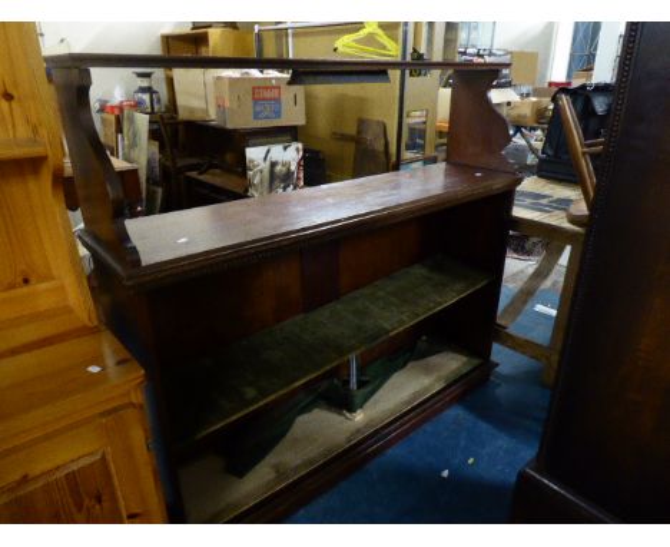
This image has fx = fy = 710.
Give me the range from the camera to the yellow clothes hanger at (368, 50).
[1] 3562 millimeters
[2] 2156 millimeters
[1] 3562 millimeters
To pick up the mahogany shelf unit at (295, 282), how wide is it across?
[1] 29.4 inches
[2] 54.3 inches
[2] 54.3 inches
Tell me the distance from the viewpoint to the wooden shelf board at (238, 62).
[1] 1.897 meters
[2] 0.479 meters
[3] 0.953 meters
[1] 1.897 meters
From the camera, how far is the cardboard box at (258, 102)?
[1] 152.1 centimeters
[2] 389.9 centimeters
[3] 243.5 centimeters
[2] 389.9 centimeters
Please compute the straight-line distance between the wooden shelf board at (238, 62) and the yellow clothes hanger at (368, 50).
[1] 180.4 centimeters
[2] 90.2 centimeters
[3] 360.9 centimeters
[1] 180.4 centimeters
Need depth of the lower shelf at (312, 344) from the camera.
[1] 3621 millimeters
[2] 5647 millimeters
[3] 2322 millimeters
[3] 2322 millimeters
